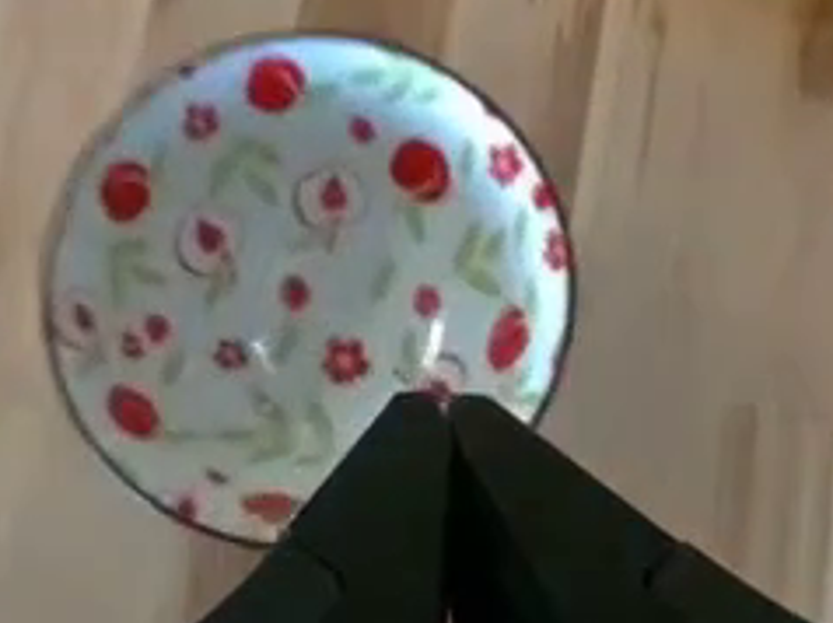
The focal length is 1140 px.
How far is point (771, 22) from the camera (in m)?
0.328
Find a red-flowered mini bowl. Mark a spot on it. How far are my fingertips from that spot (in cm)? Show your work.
Where the fingertips would meet: pixel (459, 456), depth ≈ 11.0 cm
Red-flowered mini bowl: pixel (313, 246), depth ≈ 29.8 cm
Forward = object depth − fingertip depth = 29.8 − 11.0 = 18.8 cm
Right of the fingertips ≈ -2.1 cm
Down from the fingertips ≈ -2.2 cm
Distance = √(forward² + right² + down²) = √(18.8² + (-2.1)² + (-2.2)²) = 19.0 cm
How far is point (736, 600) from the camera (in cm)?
6.7
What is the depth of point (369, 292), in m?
0.301
